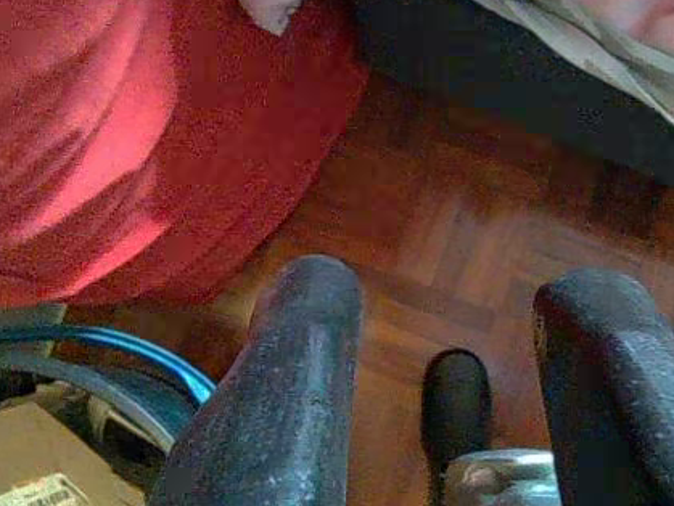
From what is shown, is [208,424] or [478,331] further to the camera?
[478,331]

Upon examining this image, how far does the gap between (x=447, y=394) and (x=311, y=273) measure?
1.917 ft

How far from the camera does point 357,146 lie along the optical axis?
0.72 metres

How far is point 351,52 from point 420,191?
0.17 m

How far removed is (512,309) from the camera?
2.278 feet

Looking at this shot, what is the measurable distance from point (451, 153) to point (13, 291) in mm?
463

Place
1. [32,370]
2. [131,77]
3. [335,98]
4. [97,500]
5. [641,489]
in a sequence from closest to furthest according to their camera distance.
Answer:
1. [641,489]
2. [131,77]
3. [32,370]
4. [97,500]
5. [335,98]

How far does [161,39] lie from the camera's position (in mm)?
394

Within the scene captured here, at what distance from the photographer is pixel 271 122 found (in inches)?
22.10

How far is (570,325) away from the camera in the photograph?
83mm

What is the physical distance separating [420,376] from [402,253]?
0.14 meters

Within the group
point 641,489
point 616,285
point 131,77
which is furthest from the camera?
point 131,77

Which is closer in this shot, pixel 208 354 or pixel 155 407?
pixel 155 407

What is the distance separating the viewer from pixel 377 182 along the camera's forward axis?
716 millimetres

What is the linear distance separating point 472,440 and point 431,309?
147 millimetres

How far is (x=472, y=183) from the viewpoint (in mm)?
706

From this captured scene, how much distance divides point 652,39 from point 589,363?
318 mm

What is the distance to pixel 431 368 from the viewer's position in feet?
2.24

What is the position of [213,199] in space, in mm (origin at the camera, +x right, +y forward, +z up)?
(-95, 522, 42)

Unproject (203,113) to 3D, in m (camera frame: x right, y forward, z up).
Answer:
(-0.090, 0.460, 0.096)

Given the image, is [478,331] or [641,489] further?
[478,331]

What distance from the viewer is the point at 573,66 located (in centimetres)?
48.3

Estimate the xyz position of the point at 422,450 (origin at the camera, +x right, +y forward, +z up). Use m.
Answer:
(0.092, 0.694, -0.210)
